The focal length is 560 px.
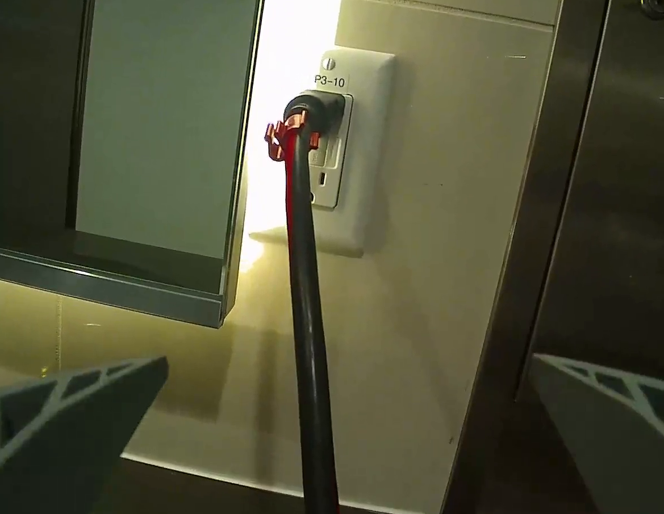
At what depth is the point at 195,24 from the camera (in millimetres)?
270

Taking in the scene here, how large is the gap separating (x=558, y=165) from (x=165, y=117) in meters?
0.22

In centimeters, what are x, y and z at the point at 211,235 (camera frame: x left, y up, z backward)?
(6.6, 1.1, -30.3)

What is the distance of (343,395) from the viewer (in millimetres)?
369

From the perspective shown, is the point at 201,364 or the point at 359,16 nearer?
the point at 359,16

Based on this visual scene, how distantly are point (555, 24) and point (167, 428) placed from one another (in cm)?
36.4

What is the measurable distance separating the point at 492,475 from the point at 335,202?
8.44 inches

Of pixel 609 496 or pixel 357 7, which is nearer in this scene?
pixel 609 496

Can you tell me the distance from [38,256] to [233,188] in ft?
0.40

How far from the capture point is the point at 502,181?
31.9 cm

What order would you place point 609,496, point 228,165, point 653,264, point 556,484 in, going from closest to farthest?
point 609,496 → point 228,165 → point 653,264 → point 556,484

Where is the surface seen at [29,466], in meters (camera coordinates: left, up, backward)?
(0.042, -0.030, -0.075)

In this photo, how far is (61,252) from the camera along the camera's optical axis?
0.31 meters

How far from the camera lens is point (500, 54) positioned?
0.30 meters

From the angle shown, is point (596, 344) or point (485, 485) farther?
point (485, 485)

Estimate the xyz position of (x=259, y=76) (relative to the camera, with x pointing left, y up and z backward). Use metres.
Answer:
(0.037, 0.091, -0.274)

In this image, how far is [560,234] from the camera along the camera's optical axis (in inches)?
12.59

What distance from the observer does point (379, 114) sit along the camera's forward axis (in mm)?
312

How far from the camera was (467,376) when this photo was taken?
1.169ft

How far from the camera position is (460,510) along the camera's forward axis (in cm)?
37.9

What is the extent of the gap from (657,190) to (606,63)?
8.1 cm

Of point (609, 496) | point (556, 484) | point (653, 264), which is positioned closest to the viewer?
point (609, 496)

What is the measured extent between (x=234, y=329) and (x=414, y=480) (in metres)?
0.16
